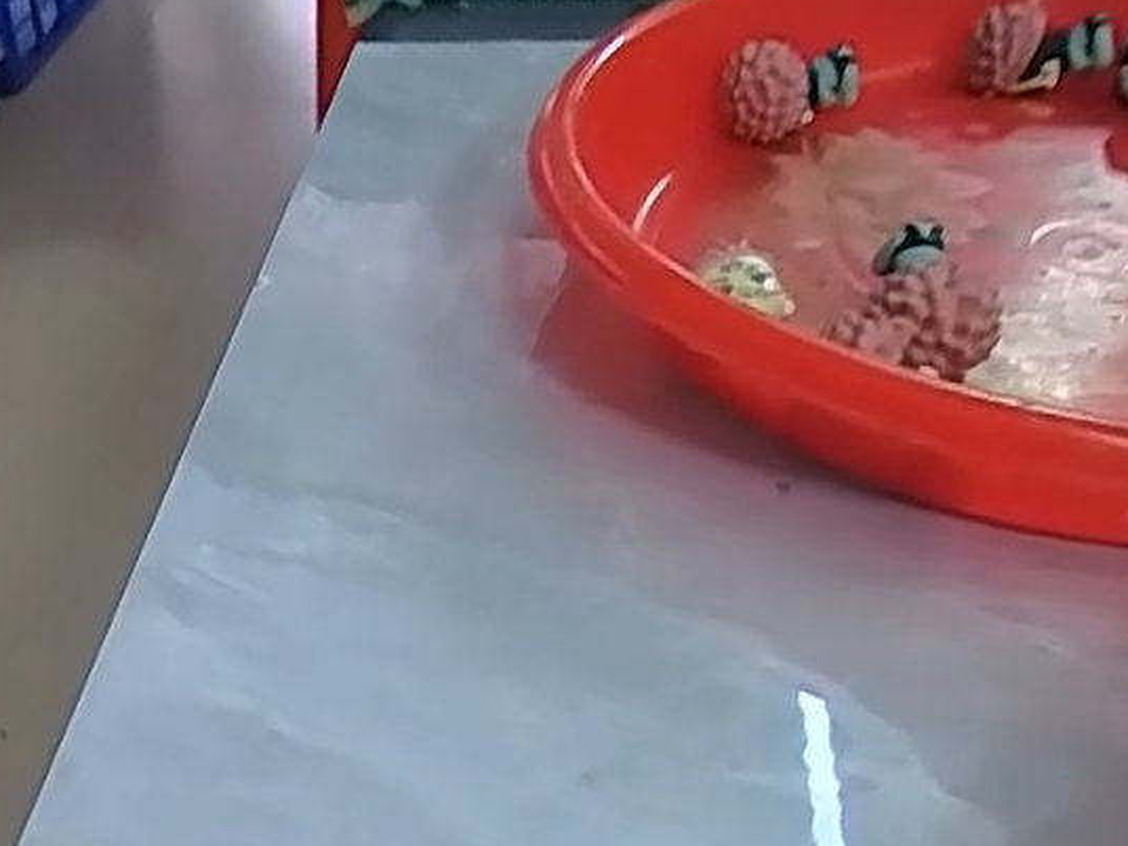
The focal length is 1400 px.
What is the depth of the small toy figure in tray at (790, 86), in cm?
30.3
